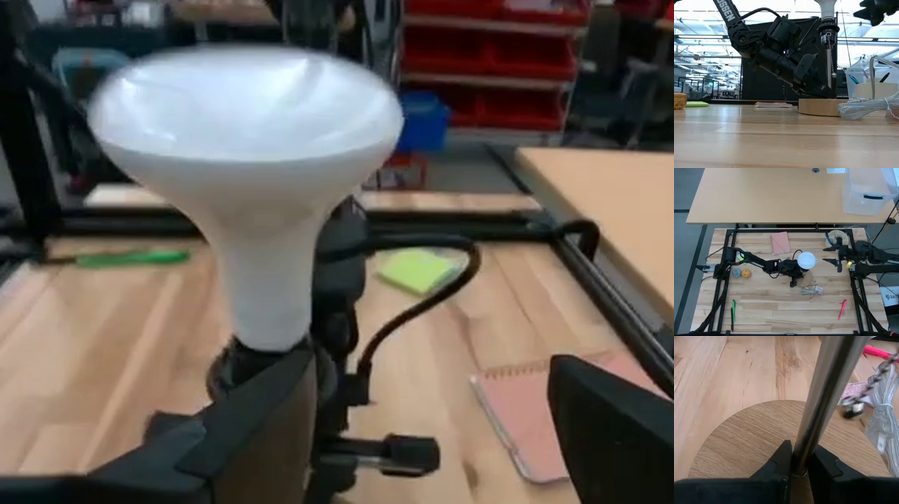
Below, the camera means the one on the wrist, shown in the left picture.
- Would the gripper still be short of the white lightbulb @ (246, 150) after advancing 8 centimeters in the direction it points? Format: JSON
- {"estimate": false}
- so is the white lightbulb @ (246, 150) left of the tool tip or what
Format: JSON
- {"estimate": true}
